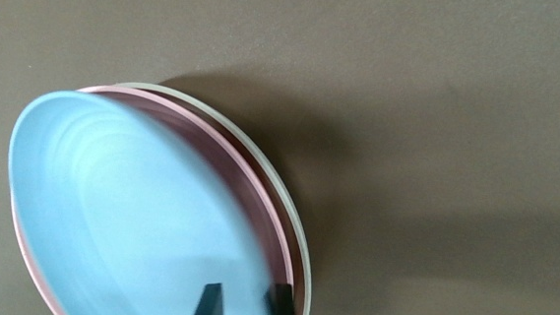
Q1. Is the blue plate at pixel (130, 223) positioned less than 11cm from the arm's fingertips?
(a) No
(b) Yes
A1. (b)

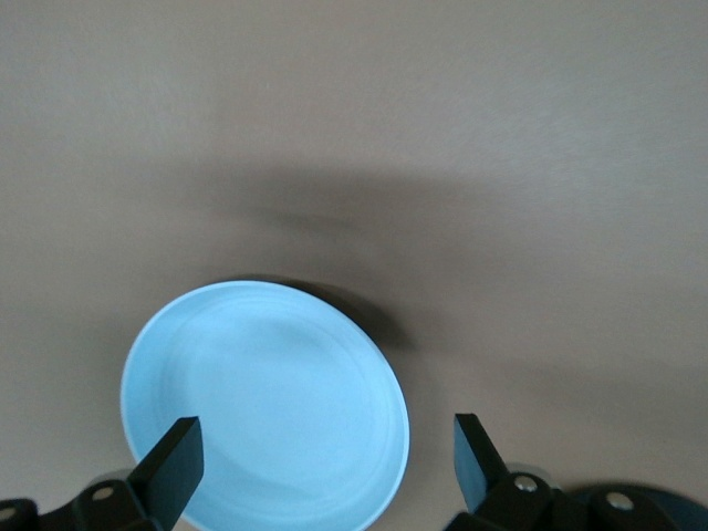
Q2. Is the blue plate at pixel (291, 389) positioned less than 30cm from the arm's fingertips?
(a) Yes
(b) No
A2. (a)

